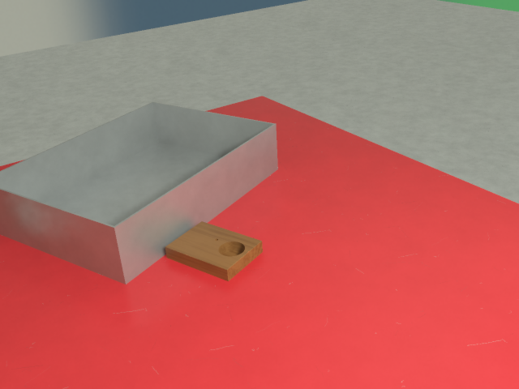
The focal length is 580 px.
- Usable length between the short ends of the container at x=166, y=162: 37.9 cm
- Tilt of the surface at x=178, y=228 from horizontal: 90°
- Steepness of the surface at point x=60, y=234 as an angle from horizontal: 90°
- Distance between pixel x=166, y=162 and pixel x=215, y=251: 35.1 cm
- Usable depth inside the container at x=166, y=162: 8.4 cm
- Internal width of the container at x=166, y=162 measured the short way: 27.7 cm
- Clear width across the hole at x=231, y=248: 3.6 cm
